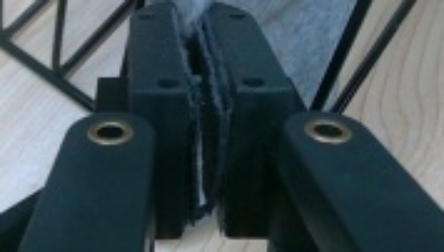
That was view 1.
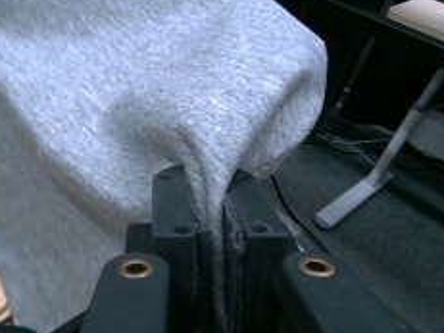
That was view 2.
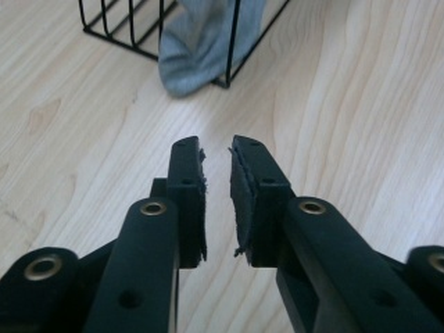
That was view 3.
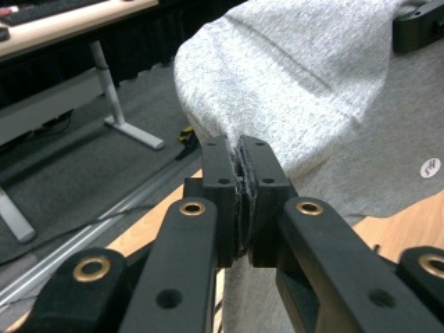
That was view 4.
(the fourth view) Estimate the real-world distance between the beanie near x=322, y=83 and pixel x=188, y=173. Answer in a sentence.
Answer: It's about 136.2 centimeters.
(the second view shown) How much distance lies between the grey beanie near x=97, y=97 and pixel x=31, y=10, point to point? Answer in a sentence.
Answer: It comes to 5.1 centimeters.
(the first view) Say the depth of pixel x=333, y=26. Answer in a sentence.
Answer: Pixel x=333, y=26 sits about 21.1 centimeters away.
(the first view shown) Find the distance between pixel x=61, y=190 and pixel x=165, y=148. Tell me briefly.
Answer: Around 2.5 centimeters, point to point.
